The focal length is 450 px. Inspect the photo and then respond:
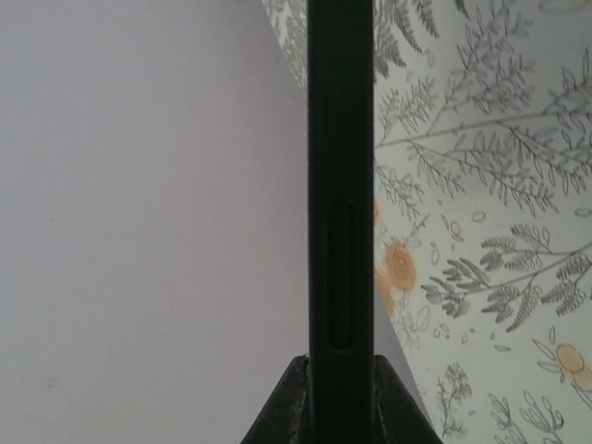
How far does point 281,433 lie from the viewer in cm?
6.1

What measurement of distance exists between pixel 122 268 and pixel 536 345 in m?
0.249

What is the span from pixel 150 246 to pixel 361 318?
0.269 m

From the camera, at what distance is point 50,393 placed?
270 millimetres

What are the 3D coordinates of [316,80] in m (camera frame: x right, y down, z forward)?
(0.003, -0.021, 0.065)

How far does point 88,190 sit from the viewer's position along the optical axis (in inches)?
12.56

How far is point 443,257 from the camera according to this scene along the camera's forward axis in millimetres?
208

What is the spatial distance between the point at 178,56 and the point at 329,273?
14.07 inches

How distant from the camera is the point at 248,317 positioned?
31.0 centimetres

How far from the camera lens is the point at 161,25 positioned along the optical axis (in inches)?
15.16

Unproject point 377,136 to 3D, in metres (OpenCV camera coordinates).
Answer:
(0.044, -0.046, 0.237)

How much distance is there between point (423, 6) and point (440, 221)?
0.093 meters

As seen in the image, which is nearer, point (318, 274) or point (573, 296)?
point (318, 274)

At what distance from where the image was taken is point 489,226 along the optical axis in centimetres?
17.5

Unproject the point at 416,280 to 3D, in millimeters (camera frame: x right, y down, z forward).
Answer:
(64, 31, 234)

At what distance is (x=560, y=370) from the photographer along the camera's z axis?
15.7 centimetres

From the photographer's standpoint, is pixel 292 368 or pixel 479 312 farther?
pixel 479 312

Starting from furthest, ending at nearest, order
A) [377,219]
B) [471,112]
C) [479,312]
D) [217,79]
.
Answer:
1. [217,79]
2. [377,219]
3. [479,312]
4. [471,112]

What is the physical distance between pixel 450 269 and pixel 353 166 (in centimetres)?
15.6

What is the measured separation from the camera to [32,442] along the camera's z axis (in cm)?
26.0

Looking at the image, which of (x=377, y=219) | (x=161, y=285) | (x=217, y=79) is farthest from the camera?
(x=217, y=79)

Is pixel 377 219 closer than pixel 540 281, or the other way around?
pixel 540 281

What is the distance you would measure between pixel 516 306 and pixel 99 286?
0.812 ft
